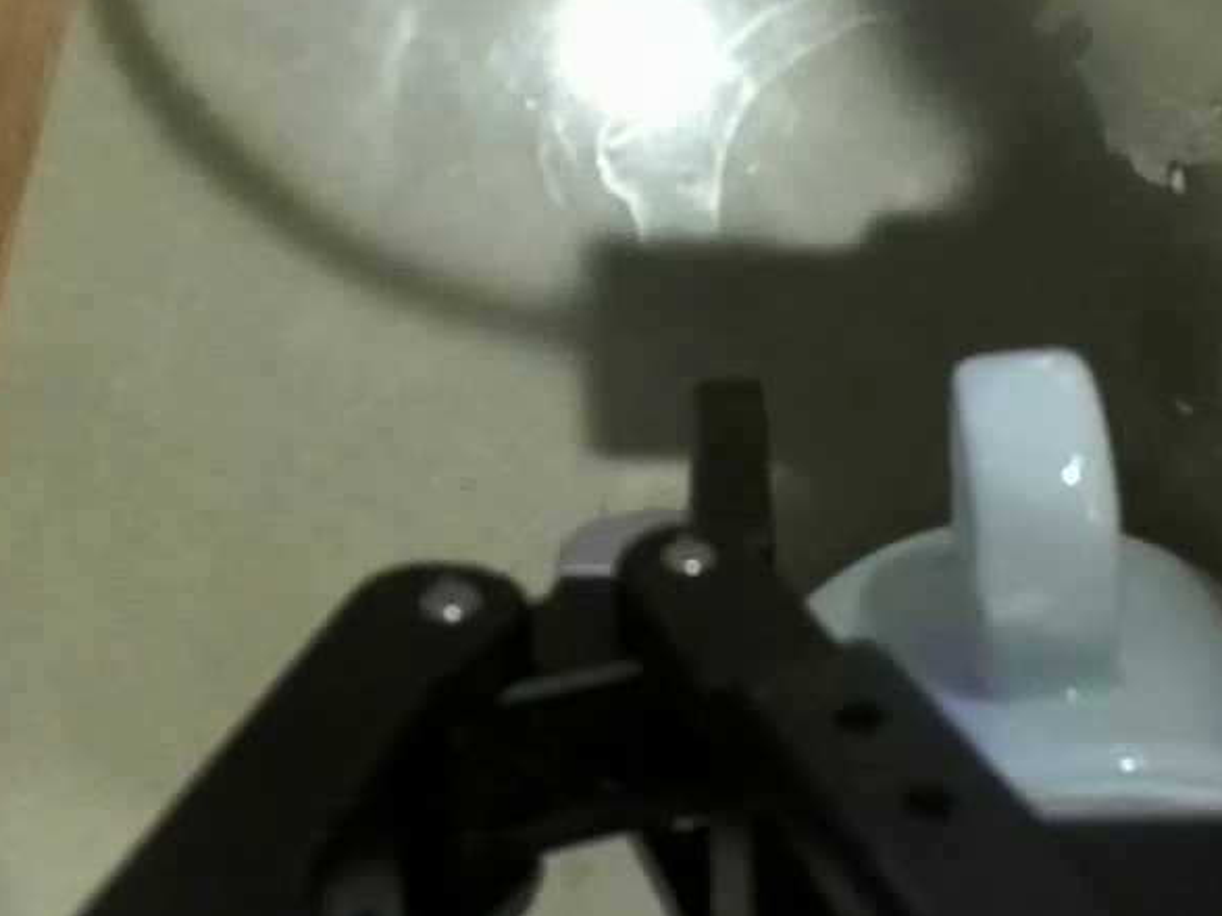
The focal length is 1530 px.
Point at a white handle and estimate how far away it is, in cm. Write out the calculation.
Pixel: (1035, 496)
Edges: (1015, 353), (1057, 687)
Size in the image = √((1057 - 1015)² + (687 - 353)²) = 337 px
Actual size ≈ 3.1 cm
Depth = focal length · actual size / size in the image = 1530 · 3.1 / 337 = 14.1 cm
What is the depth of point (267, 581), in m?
0.205
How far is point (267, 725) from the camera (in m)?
0.102
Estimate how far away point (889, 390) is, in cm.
19.3
